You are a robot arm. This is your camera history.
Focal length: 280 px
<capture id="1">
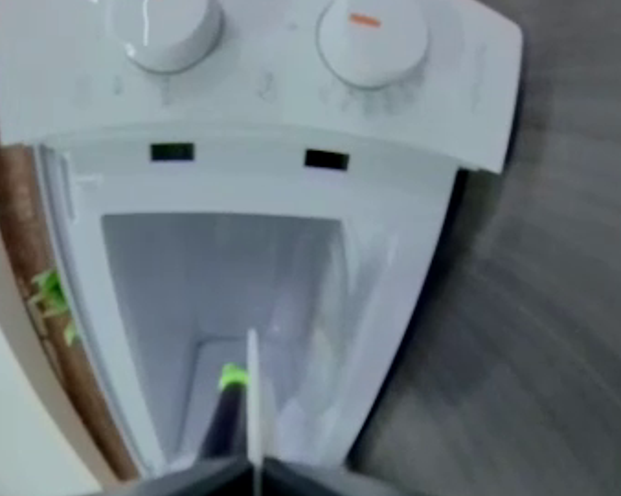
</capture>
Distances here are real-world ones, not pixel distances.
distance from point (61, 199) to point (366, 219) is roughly 17.4 cm
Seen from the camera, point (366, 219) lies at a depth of 16.8 cm.
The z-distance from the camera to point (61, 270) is 12.8 cm.
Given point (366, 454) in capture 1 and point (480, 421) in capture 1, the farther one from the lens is point (366, 454) in capture 1.
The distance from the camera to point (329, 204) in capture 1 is 16.0 cm.
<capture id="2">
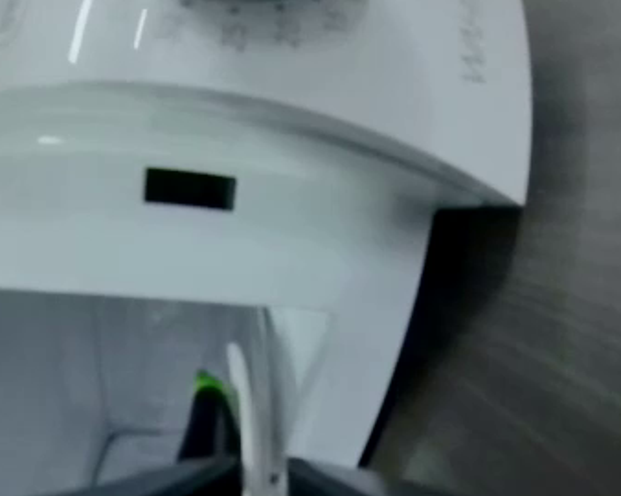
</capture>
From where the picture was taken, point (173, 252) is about 7.1 cm away.
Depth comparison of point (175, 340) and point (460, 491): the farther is point (175, 340).
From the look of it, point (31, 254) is 5.5 cm from the camera.
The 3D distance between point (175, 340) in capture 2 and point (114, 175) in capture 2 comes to 31.1 cm.
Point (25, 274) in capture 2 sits 5.4 cm from the camera.
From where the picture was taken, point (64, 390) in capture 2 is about 19.1 cm away.
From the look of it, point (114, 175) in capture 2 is 6.4 cm from the camera.
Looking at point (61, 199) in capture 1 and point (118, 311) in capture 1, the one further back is point (118, 311) in capture 1.
